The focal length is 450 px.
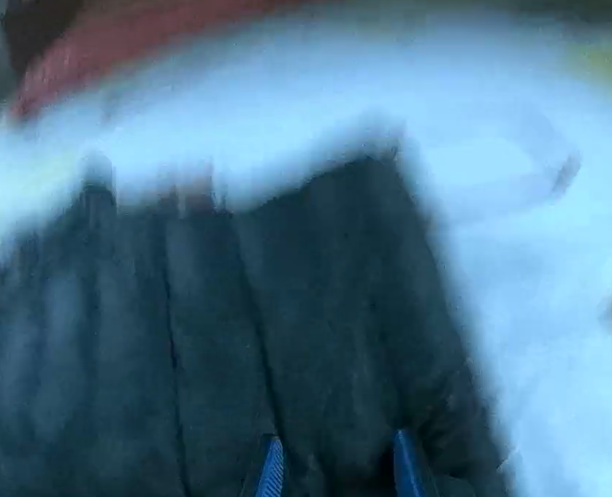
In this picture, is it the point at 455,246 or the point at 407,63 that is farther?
the point at 407,63

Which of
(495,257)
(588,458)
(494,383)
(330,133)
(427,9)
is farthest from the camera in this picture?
(427,9)

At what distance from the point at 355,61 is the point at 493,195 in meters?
0.359

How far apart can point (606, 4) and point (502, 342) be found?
0.703m

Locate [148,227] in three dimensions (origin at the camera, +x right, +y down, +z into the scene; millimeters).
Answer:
(-81, -13, 223)

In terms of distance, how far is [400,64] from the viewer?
0.504m

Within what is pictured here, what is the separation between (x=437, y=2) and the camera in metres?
0.863

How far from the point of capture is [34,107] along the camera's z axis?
37.93 inches

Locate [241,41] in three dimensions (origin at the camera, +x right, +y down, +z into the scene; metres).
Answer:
(-0.140, -0.443, 0.874)

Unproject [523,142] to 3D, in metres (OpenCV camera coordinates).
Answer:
(0.160, -0.086, 0.304)

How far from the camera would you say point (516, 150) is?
297 millimetres

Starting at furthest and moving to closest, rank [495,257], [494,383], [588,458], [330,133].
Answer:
[330,133] → [495,257] → [494,383] → [588,458]

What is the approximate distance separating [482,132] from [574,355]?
215 mm

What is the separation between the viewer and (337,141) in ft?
1.183

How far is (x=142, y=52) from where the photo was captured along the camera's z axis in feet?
3.068

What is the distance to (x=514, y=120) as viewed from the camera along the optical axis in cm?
33.5

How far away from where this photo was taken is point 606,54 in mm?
444

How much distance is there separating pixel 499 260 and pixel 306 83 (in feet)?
1.209

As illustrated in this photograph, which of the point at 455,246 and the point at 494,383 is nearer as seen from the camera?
the point at 494,383

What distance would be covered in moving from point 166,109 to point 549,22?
61.5cm

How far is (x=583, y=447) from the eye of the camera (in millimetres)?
133

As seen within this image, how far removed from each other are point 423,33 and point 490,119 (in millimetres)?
357
